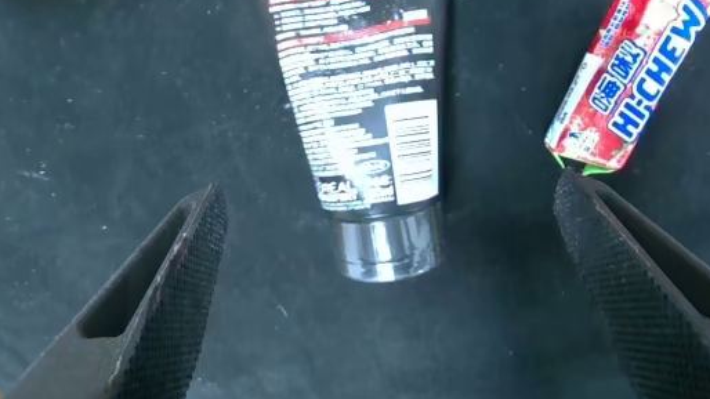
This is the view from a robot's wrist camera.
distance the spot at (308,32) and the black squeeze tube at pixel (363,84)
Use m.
0.03 m.
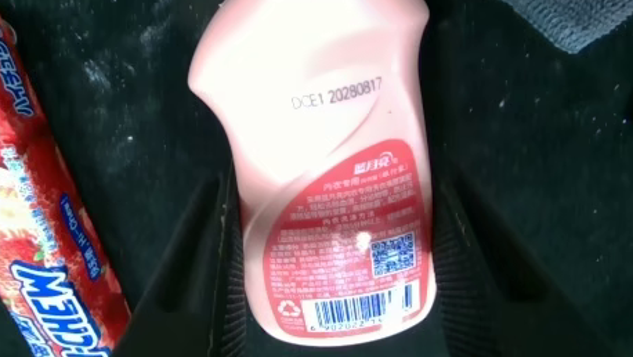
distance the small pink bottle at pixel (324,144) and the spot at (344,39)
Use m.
0.02 m.
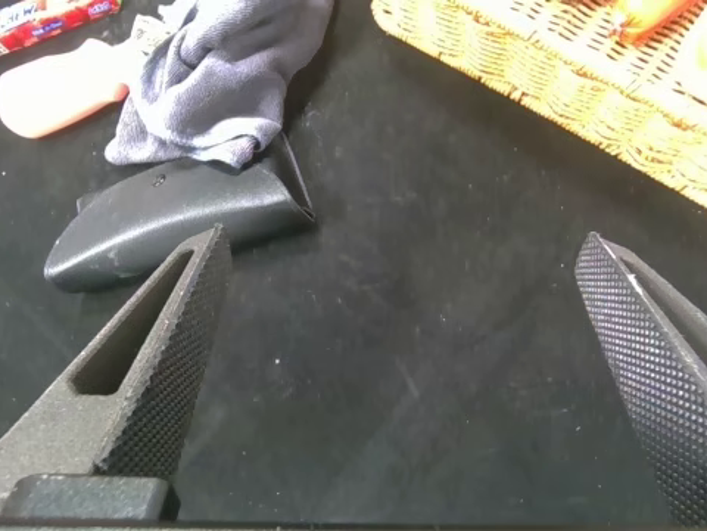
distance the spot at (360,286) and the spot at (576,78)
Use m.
0.17 m.
